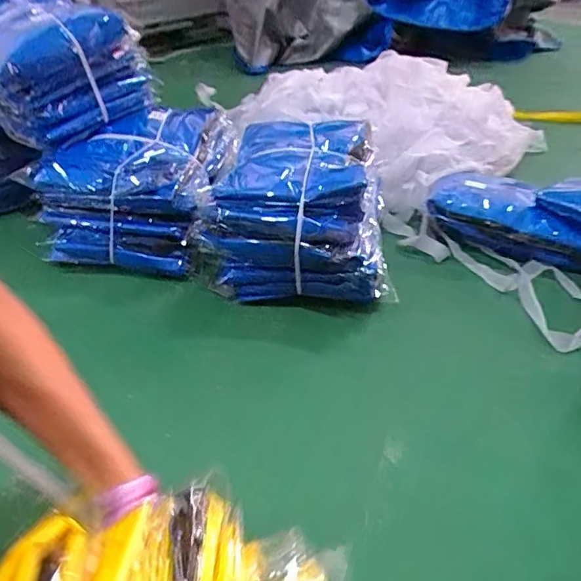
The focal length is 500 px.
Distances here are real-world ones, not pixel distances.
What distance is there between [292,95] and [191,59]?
123.9 centimetres

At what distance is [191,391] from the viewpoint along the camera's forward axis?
0.80 m

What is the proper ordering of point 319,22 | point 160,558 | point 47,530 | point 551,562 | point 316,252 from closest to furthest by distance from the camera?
point 47,530, point 160,558, point 551,562, point 316,252, point 319,22

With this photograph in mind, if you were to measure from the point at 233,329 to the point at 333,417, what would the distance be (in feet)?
0.69

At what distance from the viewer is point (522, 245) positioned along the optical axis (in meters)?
0.96

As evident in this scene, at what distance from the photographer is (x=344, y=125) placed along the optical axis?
988 mm

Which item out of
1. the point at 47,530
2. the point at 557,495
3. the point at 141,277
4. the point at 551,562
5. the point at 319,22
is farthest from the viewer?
the point at 319,22

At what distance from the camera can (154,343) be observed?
852 mm

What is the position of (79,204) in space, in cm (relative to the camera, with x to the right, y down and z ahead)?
(-36.7, -15.0, 87.7)

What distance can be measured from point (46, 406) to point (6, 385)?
3.5 cm

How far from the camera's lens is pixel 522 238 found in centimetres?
96.3

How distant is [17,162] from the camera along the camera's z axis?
1007 millimetres

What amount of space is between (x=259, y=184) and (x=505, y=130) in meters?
0.72

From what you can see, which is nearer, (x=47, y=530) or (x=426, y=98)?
(x=47, y=530)

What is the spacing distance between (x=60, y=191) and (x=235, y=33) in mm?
1563

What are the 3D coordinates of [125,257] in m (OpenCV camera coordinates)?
(-0.299, -0.060, 0.913)

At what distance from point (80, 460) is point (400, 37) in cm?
219.9

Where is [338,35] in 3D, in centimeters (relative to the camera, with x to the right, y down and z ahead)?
(19.8, -104.9, 207.2)

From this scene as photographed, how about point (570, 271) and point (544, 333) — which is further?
point (570, 271)

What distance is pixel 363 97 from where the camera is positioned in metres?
1.35

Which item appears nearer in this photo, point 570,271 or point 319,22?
point 570,271

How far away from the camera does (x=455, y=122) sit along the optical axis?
1214mm

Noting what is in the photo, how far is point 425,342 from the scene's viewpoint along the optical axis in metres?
0.85
